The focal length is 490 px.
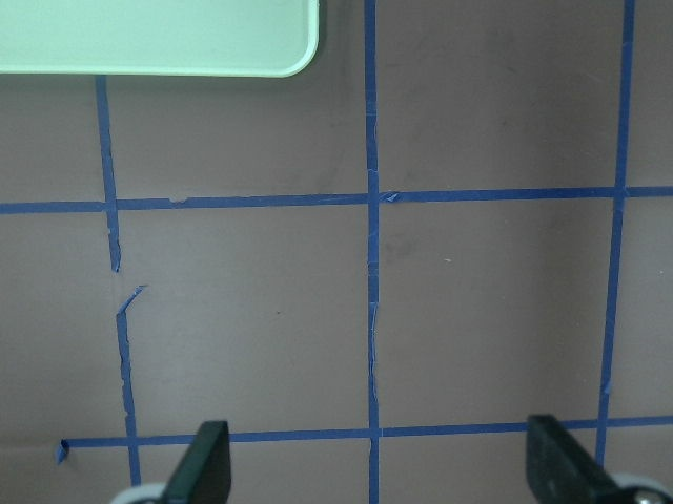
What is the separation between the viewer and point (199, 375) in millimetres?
486

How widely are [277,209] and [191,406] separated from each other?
8.59 inches

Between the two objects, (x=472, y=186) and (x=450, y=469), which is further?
(x=450, y=469)

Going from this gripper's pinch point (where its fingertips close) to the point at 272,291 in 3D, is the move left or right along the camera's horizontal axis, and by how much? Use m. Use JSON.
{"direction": "left", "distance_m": 0.075}

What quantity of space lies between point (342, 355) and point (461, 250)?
15.6 centimetres

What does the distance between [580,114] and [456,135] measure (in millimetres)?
118

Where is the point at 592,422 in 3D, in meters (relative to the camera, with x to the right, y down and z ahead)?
(0.268, 0.178, 0.512)

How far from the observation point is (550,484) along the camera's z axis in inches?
5.07

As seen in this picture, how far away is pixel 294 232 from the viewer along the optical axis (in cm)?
46.4

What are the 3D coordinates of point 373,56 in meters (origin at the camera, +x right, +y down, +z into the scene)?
(0.032, -0.178, 0.438)

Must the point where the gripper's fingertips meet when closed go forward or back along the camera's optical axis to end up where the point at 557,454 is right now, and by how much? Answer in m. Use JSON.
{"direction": "back", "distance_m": 0.037}

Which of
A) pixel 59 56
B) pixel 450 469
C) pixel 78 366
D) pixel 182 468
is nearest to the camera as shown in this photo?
pixel 182 468

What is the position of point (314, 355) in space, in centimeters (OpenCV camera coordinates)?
(-2.3, 10.2, 48.7)

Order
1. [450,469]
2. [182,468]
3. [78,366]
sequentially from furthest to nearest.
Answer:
[450,469], [78,366], [182,468]

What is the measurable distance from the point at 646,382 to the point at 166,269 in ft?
1.64

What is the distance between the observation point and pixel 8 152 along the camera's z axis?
44.0 cm

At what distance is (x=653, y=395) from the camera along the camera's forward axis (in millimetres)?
509

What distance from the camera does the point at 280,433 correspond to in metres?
0.50

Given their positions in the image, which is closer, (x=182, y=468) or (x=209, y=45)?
(x=182, y=468)

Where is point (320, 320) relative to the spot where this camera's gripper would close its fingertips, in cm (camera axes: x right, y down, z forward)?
(-3.0, 0.8, 32.0)

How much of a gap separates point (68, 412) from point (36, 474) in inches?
3.14

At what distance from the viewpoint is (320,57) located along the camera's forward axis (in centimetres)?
43.6

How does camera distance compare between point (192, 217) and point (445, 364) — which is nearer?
point (192, 217)

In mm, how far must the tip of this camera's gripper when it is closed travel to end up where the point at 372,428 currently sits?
365

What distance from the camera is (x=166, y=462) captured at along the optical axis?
0.50 metres

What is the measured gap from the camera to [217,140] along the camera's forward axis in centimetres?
44.6

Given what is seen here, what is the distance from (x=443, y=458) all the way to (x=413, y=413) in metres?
0.06
